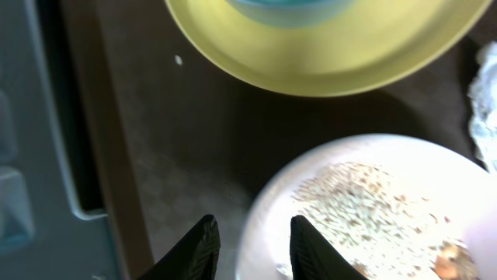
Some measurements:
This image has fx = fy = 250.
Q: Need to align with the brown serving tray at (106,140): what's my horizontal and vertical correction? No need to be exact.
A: left: 4 in, up: 0 in
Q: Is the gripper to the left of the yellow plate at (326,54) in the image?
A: yes
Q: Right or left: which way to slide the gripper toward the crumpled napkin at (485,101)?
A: right
